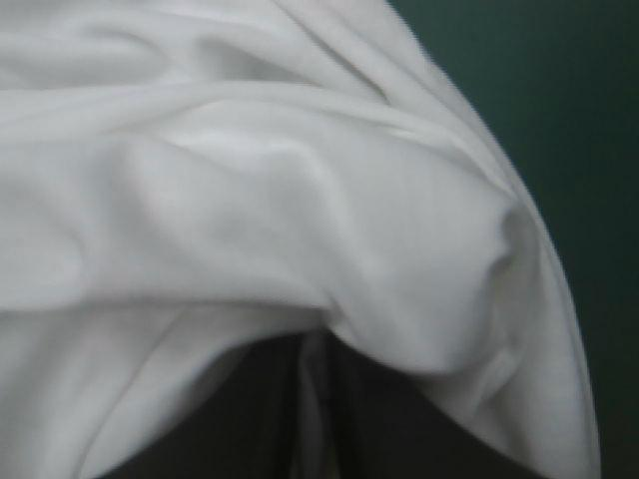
1. In this picture, how far from the camera is the white fabric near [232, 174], in centimeters?
9.7 cm
2. My fingers vs the white fabric: how far apart, left to right, in centimeters?
left: 1.8 cm
